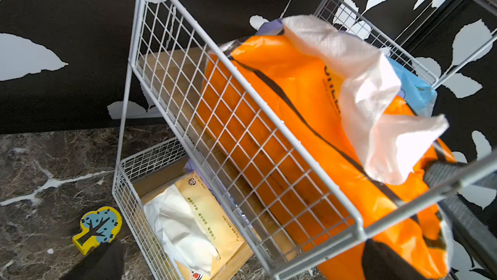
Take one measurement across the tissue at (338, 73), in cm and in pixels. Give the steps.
True size: about 10.5 cm
Opposite edges: (285, 17), (418, 159)
Size in pixels = sqrt((418 - 285)^2 + (159 - 17)^2) = 195 px
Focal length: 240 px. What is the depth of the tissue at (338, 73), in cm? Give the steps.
Distance from the camera = focal length * true size / size in pixels = 240 * 10.5 / 195 = 12.9 cm
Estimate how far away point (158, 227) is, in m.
0.268
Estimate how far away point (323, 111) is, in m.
0.138
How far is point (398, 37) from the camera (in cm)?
66.4
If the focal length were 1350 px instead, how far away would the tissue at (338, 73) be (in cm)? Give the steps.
Distance from the camera = focal length * true size / size in pixels = 1350 * 10.5 / 195 = 72.7 cm
